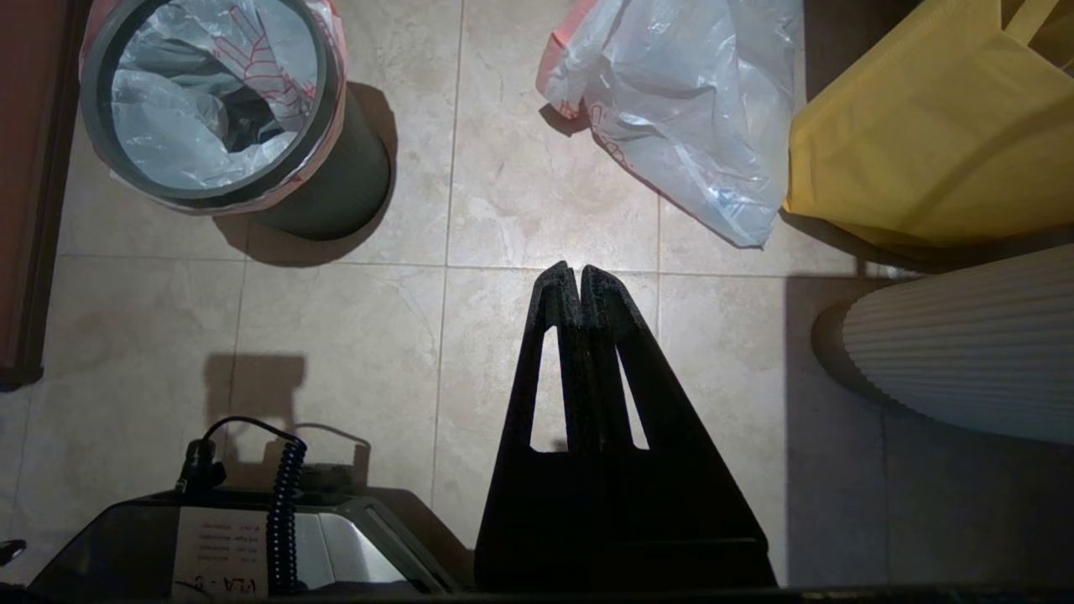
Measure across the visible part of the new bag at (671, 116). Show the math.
Real span ≈ 30.2 cm
Opposite edges: (555, 108), (790, 125)
Span in the image = √((790 - 555)² + (125 - 108)²) = 236 px
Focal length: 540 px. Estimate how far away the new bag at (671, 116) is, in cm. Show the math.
Distance = focal length · real span / span in the image = 540 · 30.2 / 236 = 69.1 cm
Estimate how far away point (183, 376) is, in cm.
78.7
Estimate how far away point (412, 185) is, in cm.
79.9
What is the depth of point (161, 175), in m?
0.536
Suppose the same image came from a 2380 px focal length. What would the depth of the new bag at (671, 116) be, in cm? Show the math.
Distance = focal length · real span / span in the image = 2380 · 30.2 / 236 = 304.6 cm
